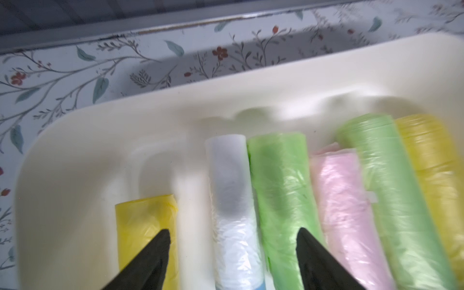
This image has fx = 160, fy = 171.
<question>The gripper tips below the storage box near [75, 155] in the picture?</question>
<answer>Yes.</answer>
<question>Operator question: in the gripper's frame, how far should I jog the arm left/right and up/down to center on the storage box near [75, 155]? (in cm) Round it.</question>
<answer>You'd move 13 centimetres to the left and 2 centimetres up.</answer>
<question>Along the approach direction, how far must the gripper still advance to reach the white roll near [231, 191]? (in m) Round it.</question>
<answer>Approximately 0.04 metres.</answer>
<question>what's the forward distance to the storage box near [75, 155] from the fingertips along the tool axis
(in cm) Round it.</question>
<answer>It's 5 centimetres.</answer>
